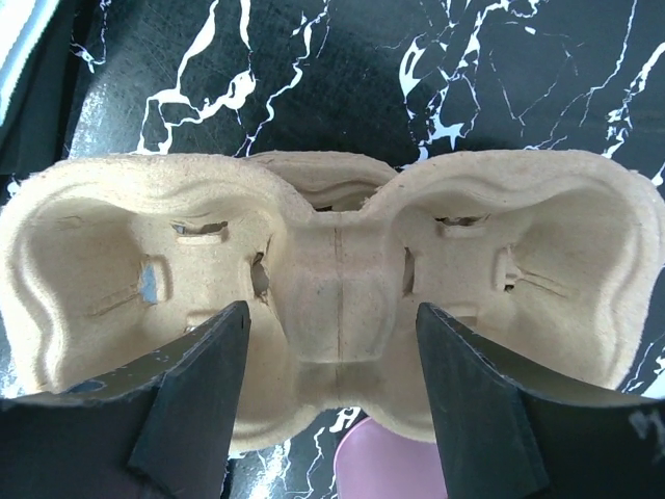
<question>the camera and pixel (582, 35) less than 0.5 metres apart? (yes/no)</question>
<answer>Yes.</answer>
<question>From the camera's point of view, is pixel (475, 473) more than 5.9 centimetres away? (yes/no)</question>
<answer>Yes.</answer>
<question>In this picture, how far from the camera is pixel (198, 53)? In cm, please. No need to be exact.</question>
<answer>Approx. 20 centimetres.</answer>
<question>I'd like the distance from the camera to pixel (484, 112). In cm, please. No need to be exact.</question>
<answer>Approx. 22 centimetres.</answer>
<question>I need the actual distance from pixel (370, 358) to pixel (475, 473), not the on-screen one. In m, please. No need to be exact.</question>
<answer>Approx. 0.05 metres.</answer>
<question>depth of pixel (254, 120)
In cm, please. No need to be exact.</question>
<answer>Approx. 21 centimetres.</answer>
